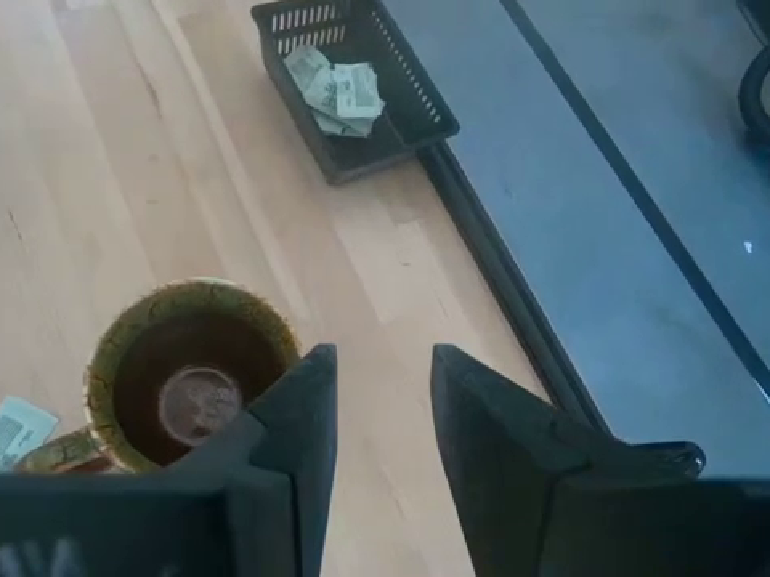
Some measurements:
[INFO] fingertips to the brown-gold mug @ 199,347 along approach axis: 18.3 cm.
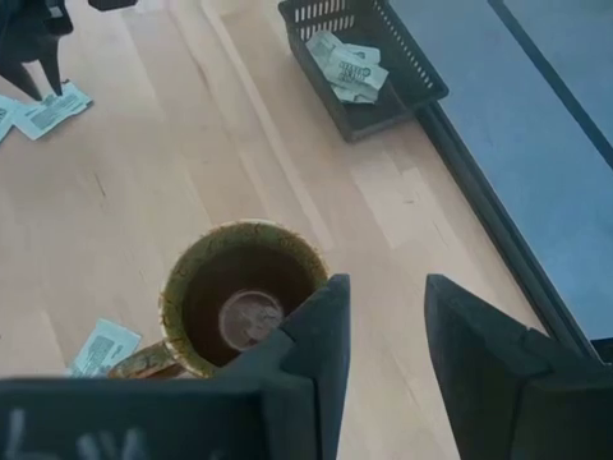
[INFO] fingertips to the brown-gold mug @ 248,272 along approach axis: 18.2 cm.
